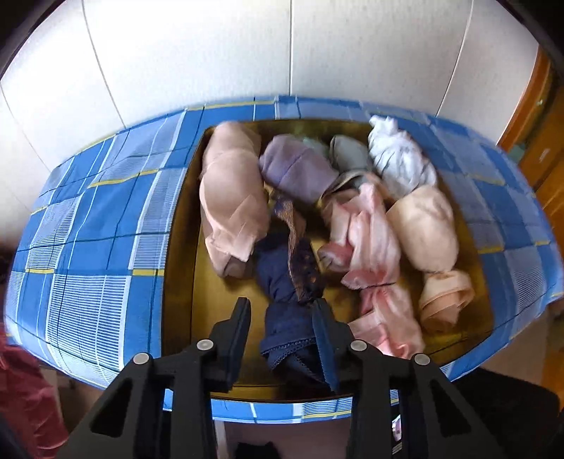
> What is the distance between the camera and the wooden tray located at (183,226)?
About 0.185 m.
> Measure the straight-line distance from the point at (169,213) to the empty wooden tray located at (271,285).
I can't find the empty wooden tray in this picture.
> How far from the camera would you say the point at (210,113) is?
About 0.333 m.
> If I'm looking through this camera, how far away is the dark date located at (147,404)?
I don't see the dark date anywhere in the frame.
